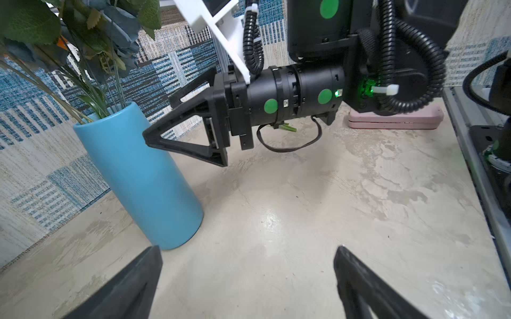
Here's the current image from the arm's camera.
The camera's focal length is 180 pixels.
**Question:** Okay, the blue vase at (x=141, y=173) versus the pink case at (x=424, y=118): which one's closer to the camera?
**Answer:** The blue vase is in front.

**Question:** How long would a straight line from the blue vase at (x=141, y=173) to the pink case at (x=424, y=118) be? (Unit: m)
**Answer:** Looks like 0.532 meters.

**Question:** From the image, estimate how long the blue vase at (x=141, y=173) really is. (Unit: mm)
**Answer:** I make the blue vase at (x=141, y=173) about 210 millimeters.

